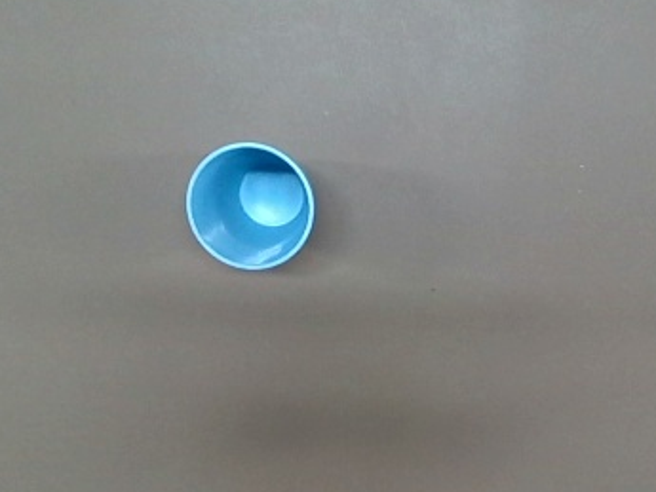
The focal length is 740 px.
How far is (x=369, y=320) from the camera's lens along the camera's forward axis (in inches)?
22.93

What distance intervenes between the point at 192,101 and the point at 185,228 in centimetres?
9.4

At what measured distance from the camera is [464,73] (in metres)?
0.55

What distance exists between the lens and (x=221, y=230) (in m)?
0.52

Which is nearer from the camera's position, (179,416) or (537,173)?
(537,173)

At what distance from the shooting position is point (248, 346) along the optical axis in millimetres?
591

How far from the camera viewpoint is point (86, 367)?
0.60m

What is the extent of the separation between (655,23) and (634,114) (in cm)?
6.5

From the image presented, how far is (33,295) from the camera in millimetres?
594

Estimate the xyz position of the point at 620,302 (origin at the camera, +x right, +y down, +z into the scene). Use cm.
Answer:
(23.3, 4.5, 56.9)

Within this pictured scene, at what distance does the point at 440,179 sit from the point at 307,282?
0.13 meters

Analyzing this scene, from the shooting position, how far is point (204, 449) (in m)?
0.60

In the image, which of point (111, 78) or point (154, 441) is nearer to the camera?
point (111, 78)

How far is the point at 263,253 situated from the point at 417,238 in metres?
0.13

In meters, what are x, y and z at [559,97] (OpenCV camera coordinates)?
(0.173, -0.109, 0.550)

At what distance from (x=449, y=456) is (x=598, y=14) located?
0.36 metres

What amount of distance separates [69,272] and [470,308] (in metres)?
0.32

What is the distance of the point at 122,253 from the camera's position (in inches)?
23.05

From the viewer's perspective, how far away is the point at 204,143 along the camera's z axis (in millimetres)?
570

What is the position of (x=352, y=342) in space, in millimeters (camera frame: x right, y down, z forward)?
(20, 78, 586)
